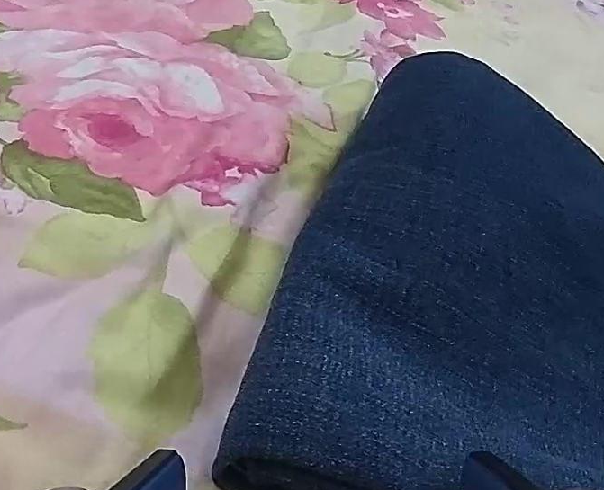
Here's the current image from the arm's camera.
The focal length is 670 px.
Find the flower-print bedspread and give the pixel.
=> [5, 136]
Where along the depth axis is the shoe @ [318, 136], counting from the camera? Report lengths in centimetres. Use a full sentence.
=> I can't answer that: there isn't a shoe in the photo.
the depth at the point at [112, 427]? Report lengths in centimetres. Use a full sentence.
=> In this image, the depth of the point at [112, 427] is roughly 17.2 cm.
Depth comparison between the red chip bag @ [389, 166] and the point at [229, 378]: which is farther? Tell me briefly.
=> I don't see a red chip bag.
What is the distance between the camera and the point at [157, 364]? Report lengths in centimetres. Use a full sentence.
=> The camera sees the point at [157, 364] at a depth of 19.0 cm.
